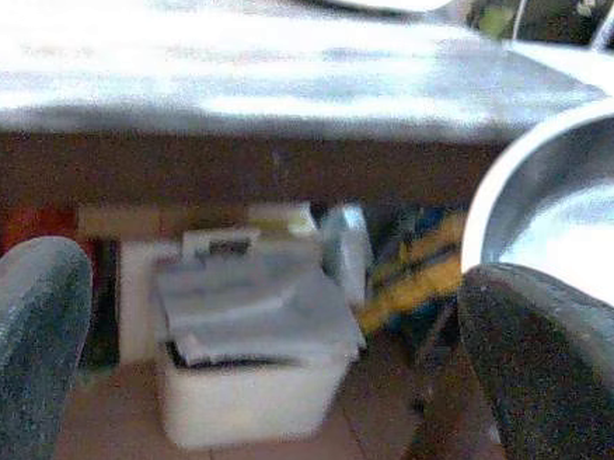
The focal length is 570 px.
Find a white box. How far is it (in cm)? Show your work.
Position in the image: (212, 406)
Opposite edges: (162, 399), (330, 406)
Span in the image = sqrt((330 - 162)**2 + (406 - 399)**2) = 168 px
Real span ~ 28.9 cm
Distance from the camera = focal length * real span / span in the image = 570 * 28.9 / 168 = 98.1 cm
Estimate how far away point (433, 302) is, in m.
0.967
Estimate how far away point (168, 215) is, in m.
0.932
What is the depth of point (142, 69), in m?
0.440
